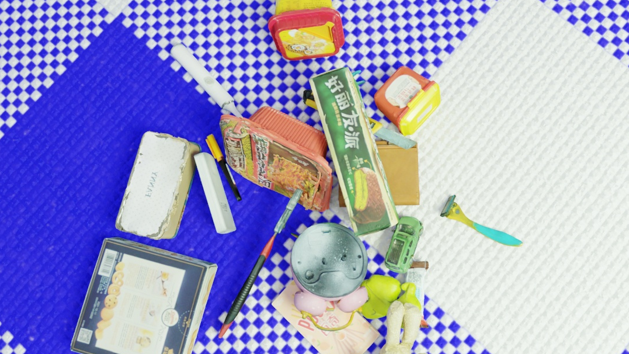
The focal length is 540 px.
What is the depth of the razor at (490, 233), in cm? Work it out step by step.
Opposite edges: (444, 205), (522, 243)
Physical size across the view ≈ 13.6 cm
Size in pixels = √((522 - 444)² + (243 - 205)²) = 87 px
Distance from the camera = focal length × physical size / size in pixels = 540 × 13.6 / 87 = 84.4 cm
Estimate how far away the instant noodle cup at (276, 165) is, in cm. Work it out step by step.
Opposite edges: (219, 124), (332, 179)
Physical size across the view ≈ 19.5 cm
Size in pixels = √((332 - 219)² + (179 - 124)²) = 126 px
Distance from the camera = focal length × physical size / size in pixels = 540 × 19.5 / 126 = 83.6 cm
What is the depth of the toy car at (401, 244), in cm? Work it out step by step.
Opposite edges: (413, 216), (394, 271)
Physical size across the view ≈ 9.1 cm
Size in pixels = √((413 - 394)² + (271 - 216)²) = 58 px
Distance from the camera = focal length × physical size / size in pixels = 540 × 9.1 / 58 = 84.7 cm
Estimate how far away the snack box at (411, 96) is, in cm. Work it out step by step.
Opposite edges: (433, 80), (393, 124)
Physical size across the view ≈ 9.5 cm
Size in pixels = √((433 - 393)² + (124 - 80)²) = 59 px
Distance from the camera = focal length × physical size / size in pixels = 540 × 9.5 / 59 = 86.9 cm
